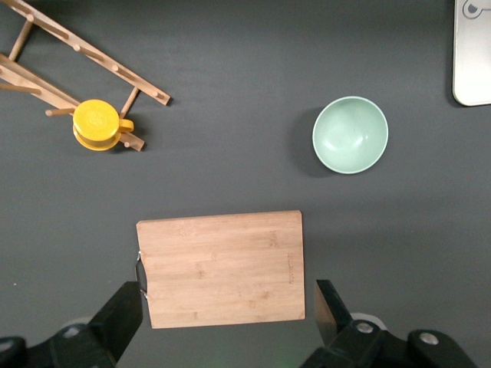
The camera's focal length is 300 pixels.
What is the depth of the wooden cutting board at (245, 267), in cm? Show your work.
Physical size: about 32.5 cm
Opposite edges: (145, 274), (302, 264)
Apparent size = sqrt((302 - 145)^2 + (274 - 264)^2) = 157 px
Depth = focal length * physical size / apparent size = 300 * 32.5 / 157 = 62.1 cm
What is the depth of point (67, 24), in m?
0.537
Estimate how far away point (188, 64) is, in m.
0.552
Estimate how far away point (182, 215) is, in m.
0.604
